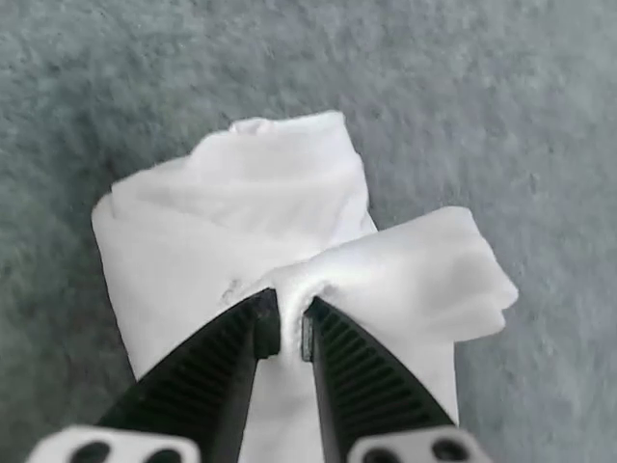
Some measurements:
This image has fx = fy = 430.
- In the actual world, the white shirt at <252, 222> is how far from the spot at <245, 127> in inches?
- 1.4 inches
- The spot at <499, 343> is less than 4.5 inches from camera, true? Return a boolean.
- False
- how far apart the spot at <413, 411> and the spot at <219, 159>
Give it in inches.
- 4.4 inches
